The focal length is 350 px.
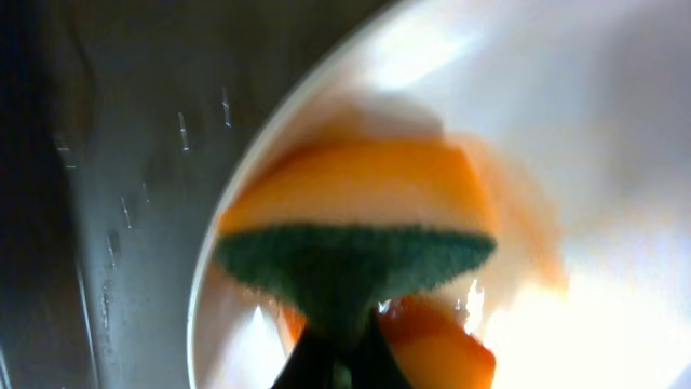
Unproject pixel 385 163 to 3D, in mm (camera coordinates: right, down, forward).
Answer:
(10, -8, 85)

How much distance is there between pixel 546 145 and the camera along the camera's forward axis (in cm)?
9.1

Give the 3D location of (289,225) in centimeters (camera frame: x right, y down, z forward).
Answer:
(-1.3, 0.7, 8.0)

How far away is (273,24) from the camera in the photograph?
0.08 metres

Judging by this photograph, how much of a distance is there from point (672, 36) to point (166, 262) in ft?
0.46

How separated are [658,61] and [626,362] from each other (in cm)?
9.8

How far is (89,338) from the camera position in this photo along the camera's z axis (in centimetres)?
9.9

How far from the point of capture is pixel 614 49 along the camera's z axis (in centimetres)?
8.4

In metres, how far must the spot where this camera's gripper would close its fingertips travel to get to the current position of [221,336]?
0.03

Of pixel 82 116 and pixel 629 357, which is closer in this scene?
pixel 82 116

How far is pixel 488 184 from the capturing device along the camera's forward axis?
93mm

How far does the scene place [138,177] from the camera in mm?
86

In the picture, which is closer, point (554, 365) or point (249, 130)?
point (249, 130)

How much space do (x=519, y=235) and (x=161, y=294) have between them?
10.2 centimetres

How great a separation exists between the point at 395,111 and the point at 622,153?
6.4 centimetres

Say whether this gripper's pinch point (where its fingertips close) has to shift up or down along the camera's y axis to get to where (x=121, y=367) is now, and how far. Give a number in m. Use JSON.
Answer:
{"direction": "down", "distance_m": 0.018}

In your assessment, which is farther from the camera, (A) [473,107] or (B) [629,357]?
(B) [629,357]

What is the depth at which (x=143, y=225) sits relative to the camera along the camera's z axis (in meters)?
0.09

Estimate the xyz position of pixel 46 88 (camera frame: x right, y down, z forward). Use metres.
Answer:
(-0.067, -0.024, 0.078)

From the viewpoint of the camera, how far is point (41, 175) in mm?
84

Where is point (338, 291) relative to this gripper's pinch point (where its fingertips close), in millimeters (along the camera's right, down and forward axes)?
(-1, -13, -21)

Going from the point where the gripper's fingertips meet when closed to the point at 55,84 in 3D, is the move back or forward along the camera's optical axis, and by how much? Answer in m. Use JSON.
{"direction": "back", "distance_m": 0.018}

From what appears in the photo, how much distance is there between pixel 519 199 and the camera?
3.76 inches

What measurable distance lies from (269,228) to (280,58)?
39 millimetres

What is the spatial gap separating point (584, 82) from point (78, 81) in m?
0.12
